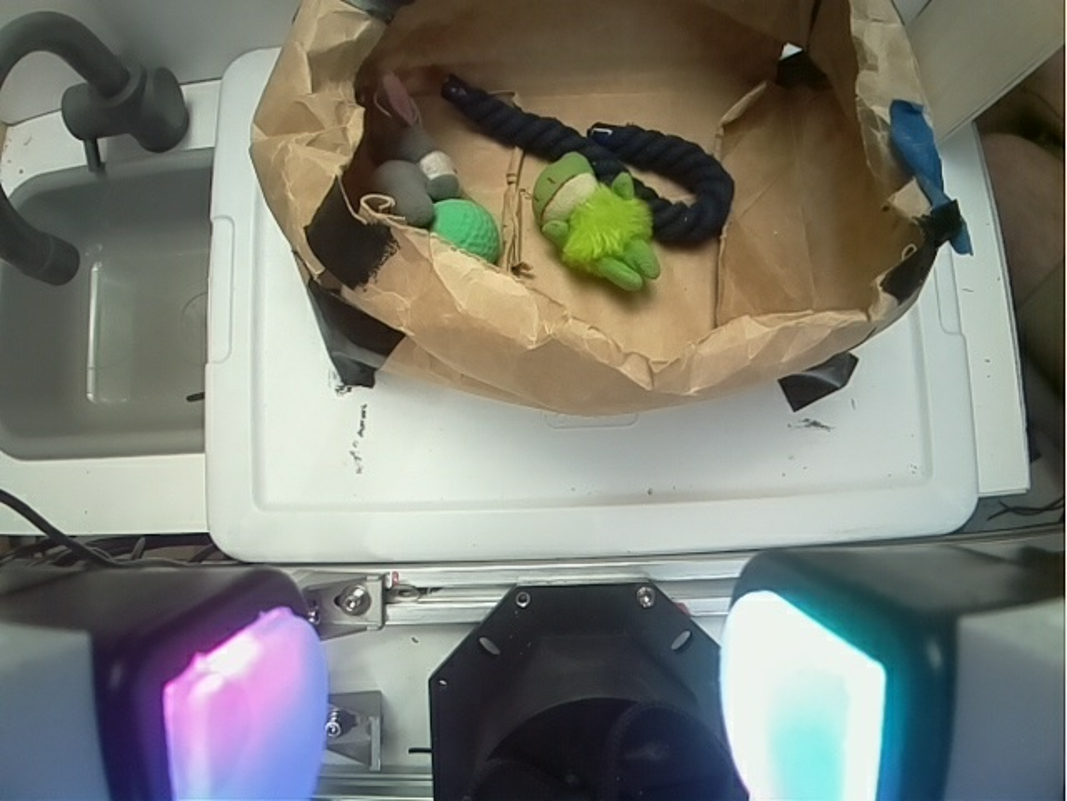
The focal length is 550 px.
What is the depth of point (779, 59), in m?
0.279
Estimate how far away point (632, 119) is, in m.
0.295
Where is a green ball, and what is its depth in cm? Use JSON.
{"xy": [464, 224], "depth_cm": 25.3}
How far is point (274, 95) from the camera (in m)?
0.199
